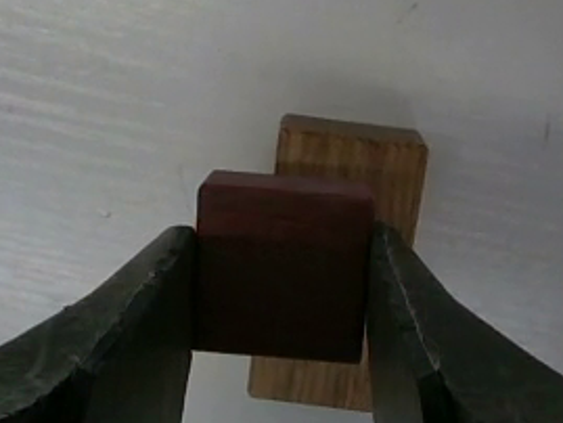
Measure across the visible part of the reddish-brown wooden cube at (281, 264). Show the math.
Actual size: about 3.2 cm
Endpoints: (274, 355), (288, 177)
Size in the image = sqrt((288 - 274)^2 + (355 - 177)^2) = 179 px
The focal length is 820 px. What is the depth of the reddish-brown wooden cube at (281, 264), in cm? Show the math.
Distance from the camera = focal length * actual size / size in the image = 820 * 3.2 / 179 = 14.7 cm
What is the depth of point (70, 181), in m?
0.179
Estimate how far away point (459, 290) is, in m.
0.184
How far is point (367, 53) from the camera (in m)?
0.171
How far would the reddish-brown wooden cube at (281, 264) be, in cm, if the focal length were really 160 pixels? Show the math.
Distance from the camera = focal length * actual size / size in the image = 160 * 3.2 / 179 = 2.9 cm
